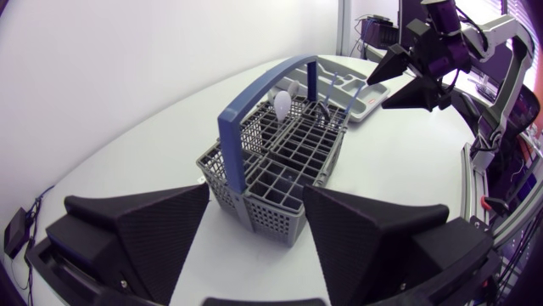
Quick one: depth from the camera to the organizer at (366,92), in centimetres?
56.4
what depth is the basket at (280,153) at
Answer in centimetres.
24.2
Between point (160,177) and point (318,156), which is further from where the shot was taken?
point (160,177)
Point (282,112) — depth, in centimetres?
28.6
